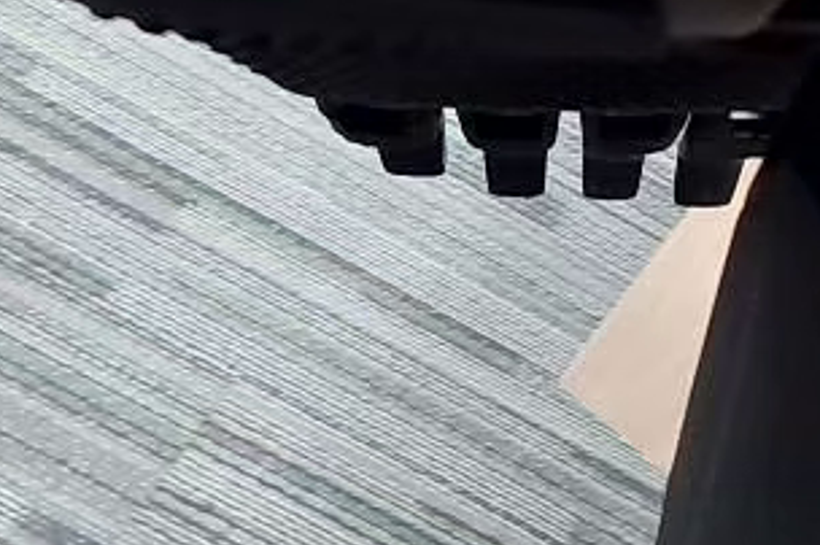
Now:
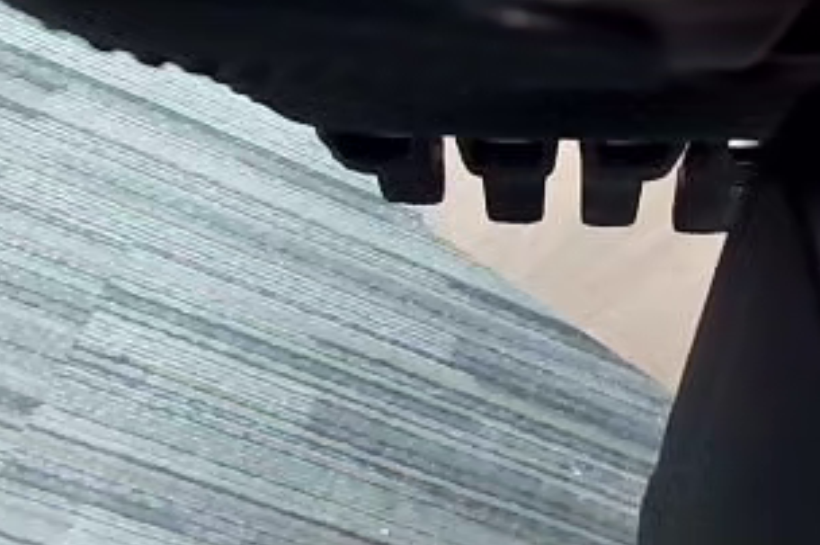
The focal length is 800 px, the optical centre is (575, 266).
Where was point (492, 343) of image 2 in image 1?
[615, 529]
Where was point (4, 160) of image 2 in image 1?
[118, 272]
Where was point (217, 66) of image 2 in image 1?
on the gripper
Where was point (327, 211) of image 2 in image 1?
[447, 357]
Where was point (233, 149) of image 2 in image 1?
[358, 282]
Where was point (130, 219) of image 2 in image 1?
[241, 348]
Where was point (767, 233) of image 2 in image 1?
on the gripper
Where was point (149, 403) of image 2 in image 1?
out of view
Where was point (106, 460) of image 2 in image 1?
out of view
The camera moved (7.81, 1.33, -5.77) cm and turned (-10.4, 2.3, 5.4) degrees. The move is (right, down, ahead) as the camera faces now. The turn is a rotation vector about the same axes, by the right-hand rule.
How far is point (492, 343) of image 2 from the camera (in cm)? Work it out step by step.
In image 1: (615, 529)
Lens distortion: small
Without the rotation = (615, 529) rotated by (10.4, -2.3, -5.4) degrees = (599, 372)
Disparity in x = 599 - 492 = 107 px
Pixels from centre = 599 - 575 = 24 px
Depth = (focal length × move right - pixels from centre × move ahead) / disparity = (800 × 7.81 - 24 × (-5.77)) / 107 = (6248 - (-138.48)) / 107 = 6386.48 / 107 = 59.7 cm
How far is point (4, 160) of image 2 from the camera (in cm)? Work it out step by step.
In image 1: (118, 272)
Lens distortion: small
Without the rotation = (118, 272) rotated by (10.4, -2.3, -5.4) degrees = (65, 170)
Disparity in x = 65 - 4 = 61 px
Pixels from centre = 65 - 575 = -510 px
Depth = (focal length × move right - pixels from centre × move ahead) / disparity = (800 × 7.81 - (-510) × (-5.77)) / 61 = (6248 - 2942.7) / 61 = 3305.3 / 61 = 54.2 cm
